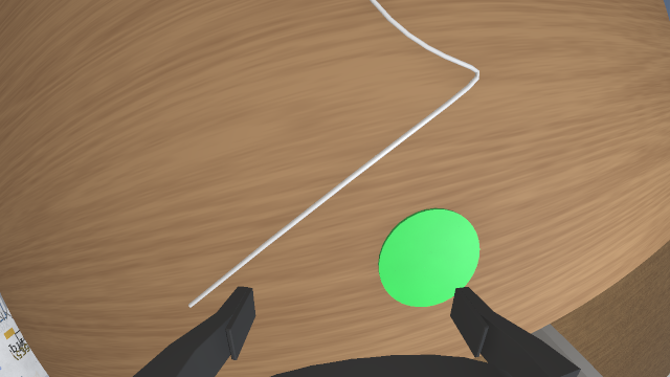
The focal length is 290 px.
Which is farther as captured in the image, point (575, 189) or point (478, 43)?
point (575, 189)

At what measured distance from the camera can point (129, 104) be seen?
0.681 feet

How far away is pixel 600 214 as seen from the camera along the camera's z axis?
0.240 meters

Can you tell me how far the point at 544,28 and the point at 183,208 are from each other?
0.371 m

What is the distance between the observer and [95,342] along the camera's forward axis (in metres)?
0.260

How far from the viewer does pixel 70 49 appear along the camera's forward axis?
19.2cm

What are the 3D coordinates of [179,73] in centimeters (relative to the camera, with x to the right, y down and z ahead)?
(-12.7, -9.4, 20.5)

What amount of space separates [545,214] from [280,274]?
0.258 meters

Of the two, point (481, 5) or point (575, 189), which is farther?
point (575, 189)

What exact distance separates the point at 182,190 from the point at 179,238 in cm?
4.4

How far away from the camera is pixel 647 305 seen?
3.922ft

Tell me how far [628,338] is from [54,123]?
3062 millimetres

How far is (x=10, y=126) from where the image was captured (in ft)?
0.660

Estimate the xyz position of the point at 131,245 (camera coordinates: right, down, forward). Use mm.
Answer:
(-196, 55, 233)

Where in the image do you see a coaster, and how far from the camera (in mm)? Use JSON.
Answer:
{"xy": [428, 257], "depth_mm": 236}

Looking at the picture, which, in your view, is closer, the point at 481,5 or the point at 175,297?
the point at 481,5

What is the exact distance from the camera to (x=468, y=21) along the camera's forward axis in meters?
0.202

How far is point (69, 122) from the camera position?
0.679ft
